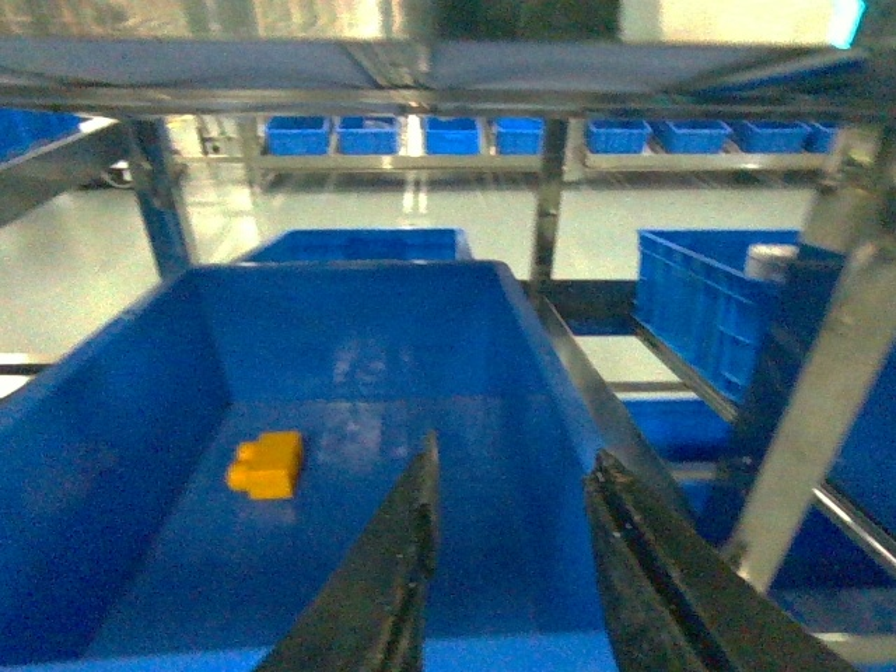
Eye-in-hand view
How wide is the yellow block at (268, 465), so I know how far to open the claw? 6 centimeters
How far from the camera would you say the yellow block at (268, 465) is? 51 centimeters
